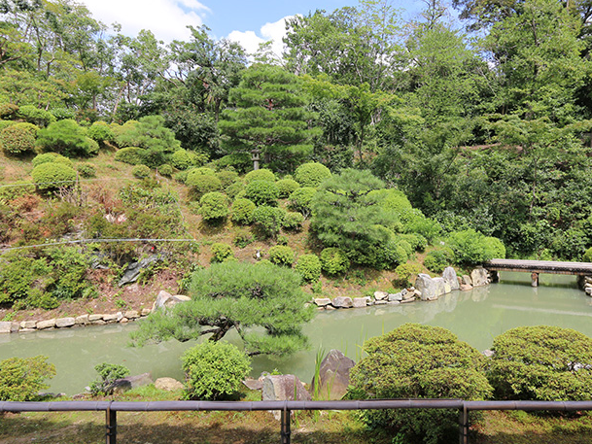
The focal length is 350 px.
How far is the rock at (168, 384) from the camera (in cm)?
419.7
